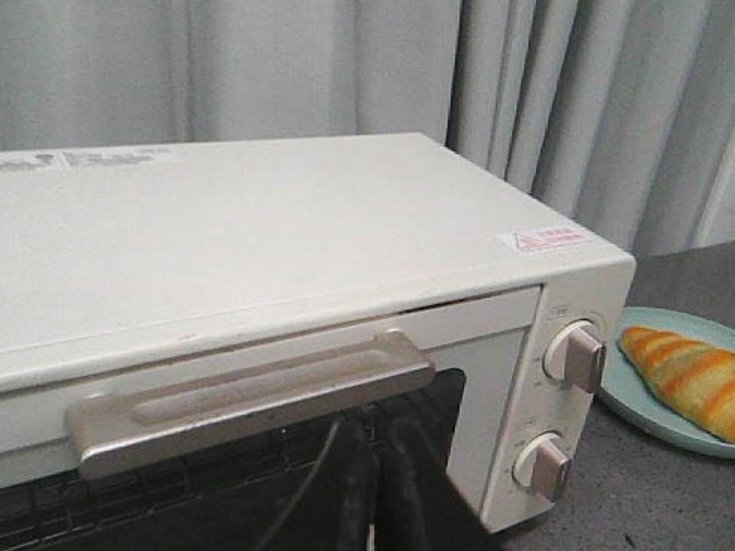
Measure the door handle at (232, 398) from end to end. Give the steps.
True size ≈ 12.8 cm
Endpoints: (73, 443), (414, 348)
Size in pixels = √((414 - 73)² + (443 - 348)²) = 354 px
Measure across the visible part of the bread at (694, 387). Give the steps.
True size ≈ 6.3 cm
Endpoints: (680, 414), (717, 349)
Size in pixels = √((717 - 680)² + (414 - 349)²) = 75 px
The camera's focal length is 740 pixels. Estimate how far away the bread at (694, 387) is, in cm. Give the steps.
Depth = focal length · true size / size in pixels = 740 · 6.3 / 75 = 62.2 cm
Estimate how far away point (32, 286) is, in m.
0.285
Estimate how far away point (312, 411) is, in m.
0.264
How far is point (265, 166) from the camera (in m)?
0.420
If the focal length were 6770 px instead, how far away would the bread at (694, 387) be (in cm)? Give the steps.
Depth = focal length · true size / size in pixels = 6770 · 6.3 / 75 = 568.7 cm
